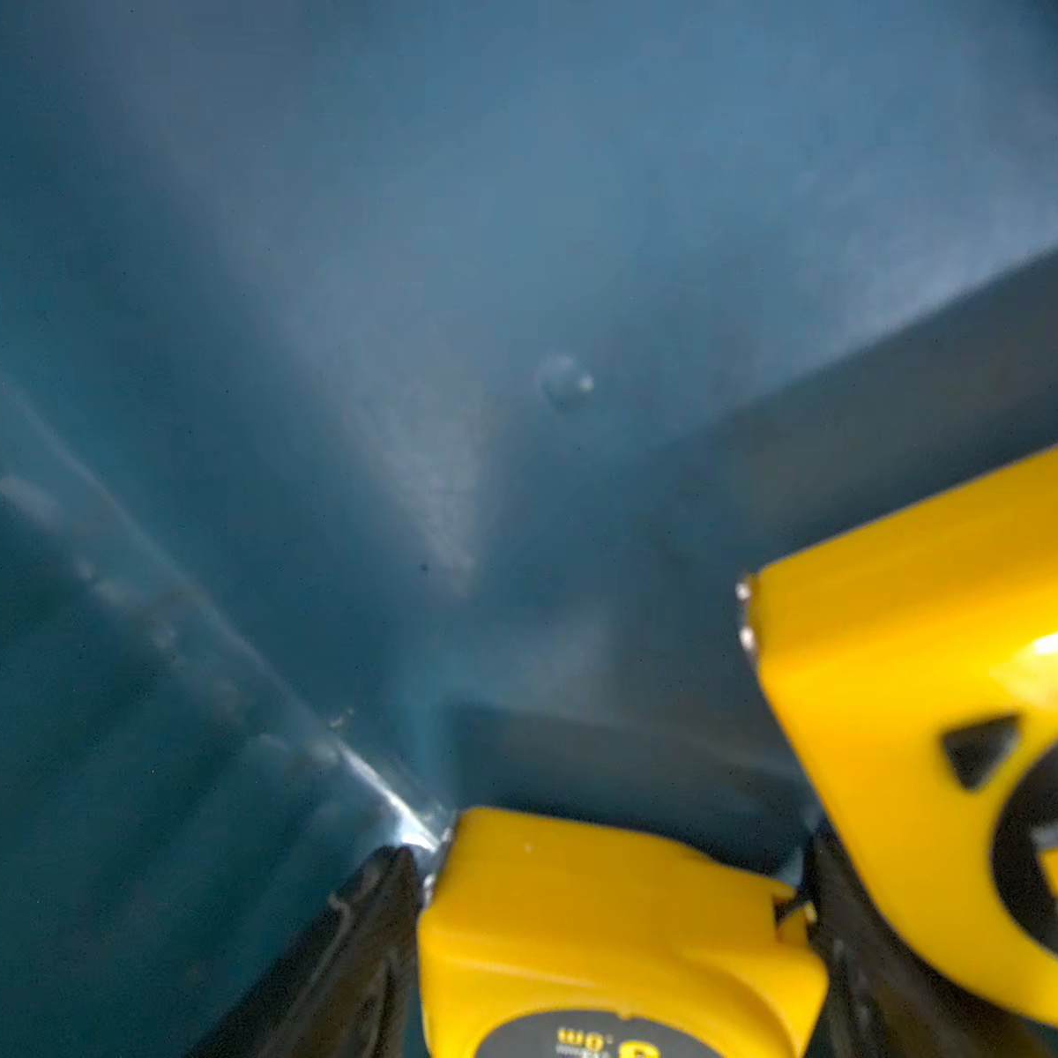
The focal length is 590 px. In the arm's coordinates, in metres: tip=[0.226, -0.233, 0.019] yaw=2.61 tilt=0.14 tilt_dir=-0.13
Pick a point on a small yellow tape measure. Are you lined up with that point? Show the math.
Small yellow tape measure: at (618, 944)
Where the gripper would land: (585, 863)
Error right in the image ≈ 0.006 m
Error up in the image ≈ 0.011 m (measured parallel to the ground, though from here the point appears below the landing spot)
Image right, in the arm's axes = (cos(yaw), sin(yaw)) = (cos(2.61), sin(2.61)) = (-0.862, 0.507)
Image up, in the arm's axes = (-sin(yaw), cos(yaw)) = (-0.507, -0.862)
Move = error right × image right + error up × image up = 0.006 × (-0.862, 0.507) + 0.011 × (-0.507, -0.862) = (-0.011, -0.006) m
Target = tip + move = (0.226, -0.233) + (-0.011, -0.006) = (0.215, -0.239) m
Distance to move = √((-0.011)² + (-0.006)²) = 0.013 m
Lined up (within 0.02 m)? 0.013 < 0.02, so yes
